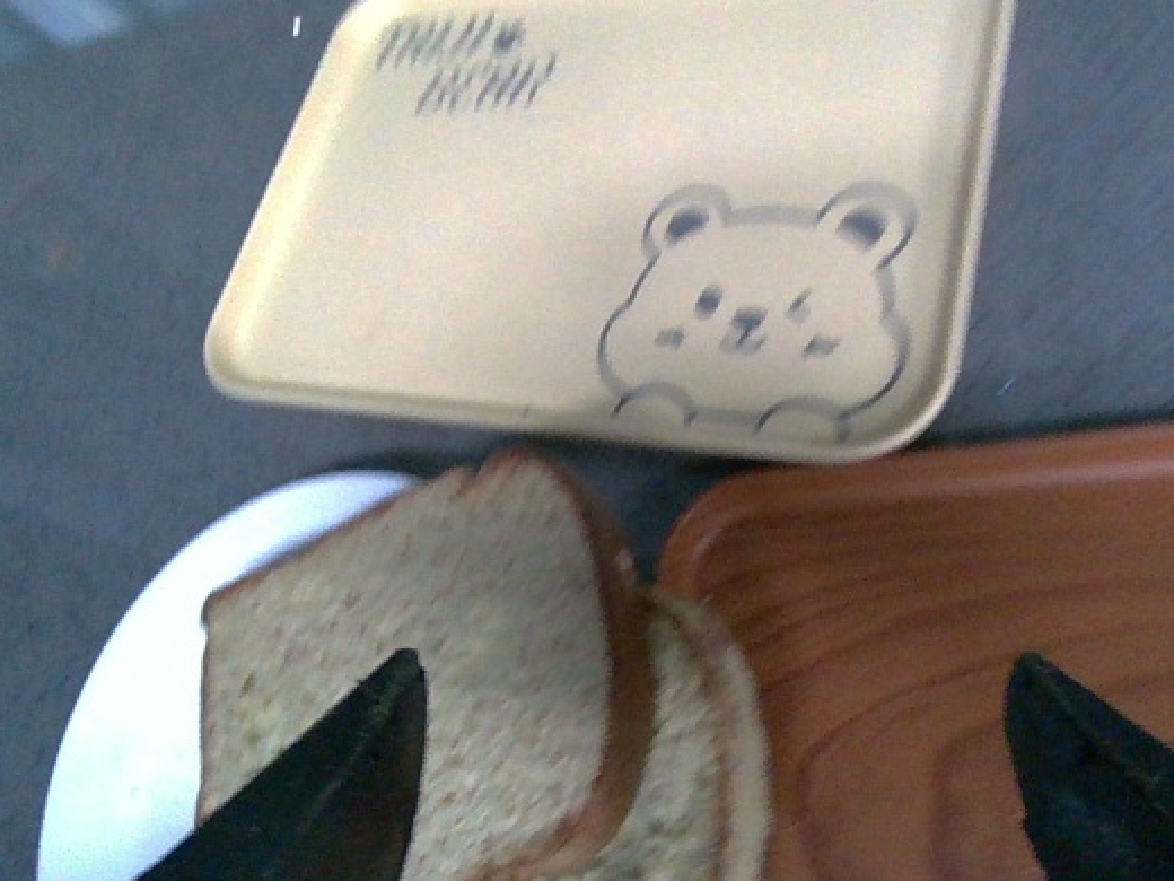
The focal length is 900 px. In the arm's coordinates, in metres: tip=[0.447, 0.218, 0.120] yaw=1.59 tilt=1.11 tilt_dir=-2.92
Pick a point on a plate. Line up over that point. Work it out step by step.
Plate: at (127, 764)
Spot straight below the gripper: (904, 867)
Offset right in the image ≈ -0.254 m
Offset up in the image ≈ 0.039 m
Image right, in the arm's axes = (cos(yaw), sin(yaw)) = (cos(1.59), sin(1.59)) = (-0.019, 1.000)
Image up, in the arm's axes = (-sin(yaw), cos(yaw)) = (-1.000, -0.019)
Move = offset right * image right + offset up * image up = -0.254 * (-0.019, 1.000) + 0.039 * (-1.000, -0.019) = (-0.034, -0.255) m
New position = tip + move = (0.447, 0.218) + (-0.034, -0.255) = (0.413, -0.037) m
Length of the move = sqrt((-0.034)^2 + (-0.255)^2) = 0.257 m
Lined up already (within 0.02 m)? 0.257 >= 0.02, so no
